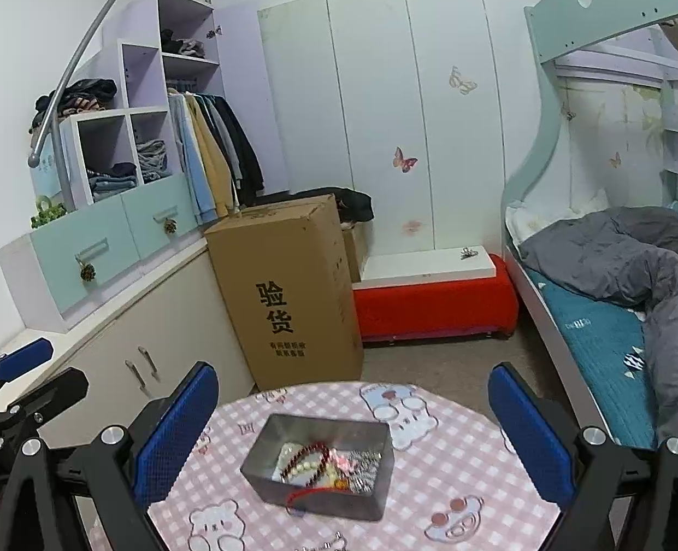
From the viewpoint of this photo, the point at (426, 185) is 1.63 meters away.
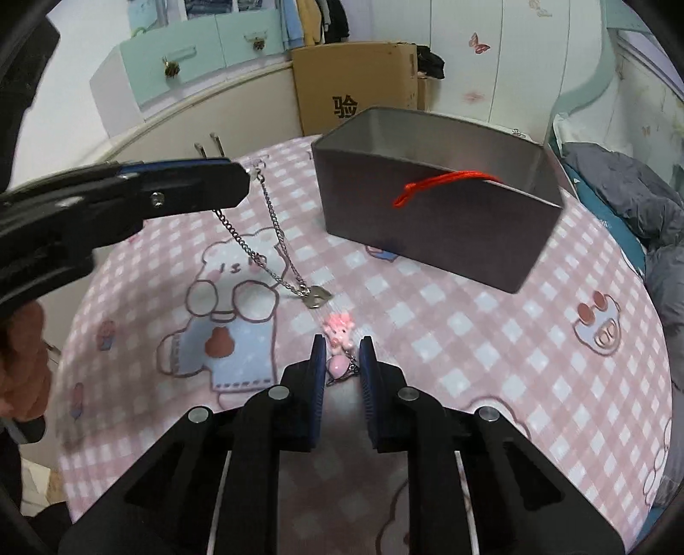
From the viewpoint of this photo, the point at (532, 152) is 0.14 meters away.
